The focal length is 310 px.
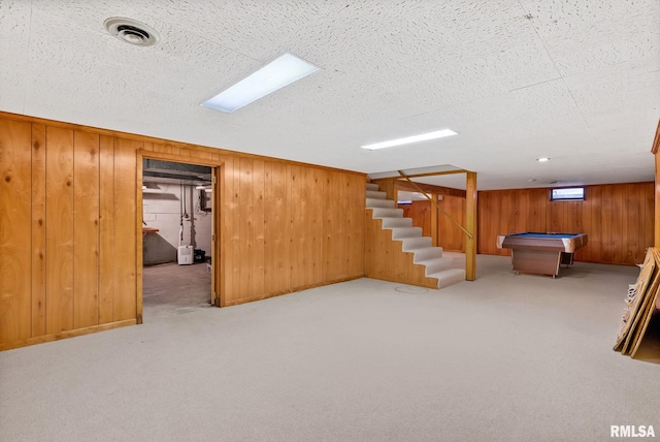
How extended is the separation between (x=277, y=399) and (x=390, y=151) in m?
3.30

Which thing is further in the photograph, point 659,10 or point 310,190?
point 310,190

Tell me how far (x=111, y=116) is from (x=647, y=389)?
4.71m

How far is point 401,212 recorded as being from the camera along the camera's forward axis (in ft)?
22.7

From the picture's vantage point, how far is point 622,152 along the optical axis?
14.0 feet

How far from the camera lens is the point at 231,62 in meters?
1.80

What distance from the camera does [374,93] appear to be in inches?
88.4

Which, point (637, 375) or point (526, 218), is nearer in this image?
point (637, 375)

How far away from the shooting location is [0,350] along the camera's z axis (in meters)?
2.79

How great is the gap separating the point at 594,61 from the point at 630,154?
3.82 metres

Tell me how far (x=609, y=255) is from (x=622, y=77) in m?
8.63

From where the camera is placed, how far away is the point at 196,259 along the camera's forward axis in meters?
8.48

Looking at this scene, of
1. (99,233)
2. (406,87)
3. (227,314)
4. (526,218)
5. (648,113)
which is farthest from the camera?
(526,218)

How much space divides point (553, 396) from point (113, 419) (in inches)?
110

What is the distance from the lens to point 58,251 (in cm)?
309

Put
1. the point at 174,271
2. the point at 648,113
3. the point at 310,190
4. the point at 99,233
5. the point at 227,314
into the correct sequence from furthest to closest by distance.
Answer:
1. the point at 174,271
2. the point at 310,190
3. the point at 227,314
4. the point at 99,233
5. the point at 648,113

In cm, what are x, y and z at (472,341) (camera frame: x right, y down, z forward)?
(139, 117, 305)

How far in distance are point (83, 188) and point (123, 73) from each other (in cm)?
188

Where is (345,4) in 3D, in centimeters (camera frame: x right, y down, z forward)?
(7, -90, 130)

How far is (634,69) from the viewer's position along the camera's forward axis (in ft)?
5.98

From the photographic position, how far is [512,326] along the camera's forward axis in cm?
345

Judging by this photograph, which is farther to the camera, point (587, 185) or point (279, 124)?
point (587, 185)

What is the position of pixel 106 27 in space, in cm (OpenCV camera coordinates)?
(-105, -91, 147)
